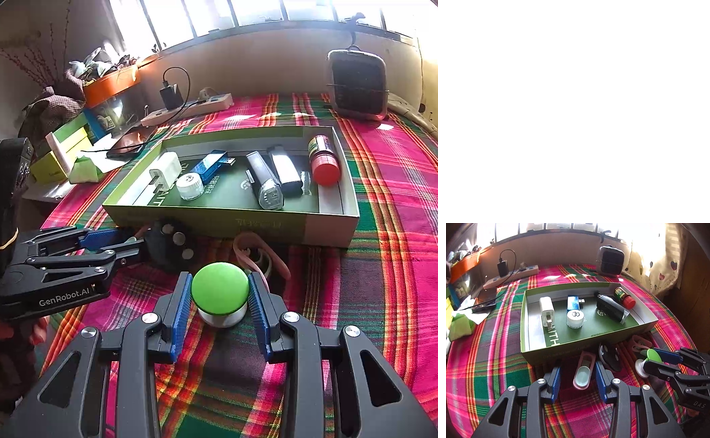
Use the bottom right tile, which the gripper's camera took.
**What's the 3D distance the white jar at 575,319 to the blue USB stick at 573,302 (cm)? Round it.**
Approx. 5 centimeters.

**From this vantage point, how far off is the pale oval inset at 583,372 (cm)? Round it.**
Approx. 10 centimeters.

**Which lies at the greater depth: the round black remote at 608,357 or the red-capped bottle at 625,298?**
The red-capped bottle.

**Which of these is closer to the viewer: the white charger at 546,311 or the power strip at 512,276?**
The white charger.

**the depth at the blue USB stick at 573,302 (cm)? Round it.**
Approx. 18 centimeters.

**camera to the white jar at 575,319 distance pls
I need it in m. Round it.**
Approx. 0.15 meters.

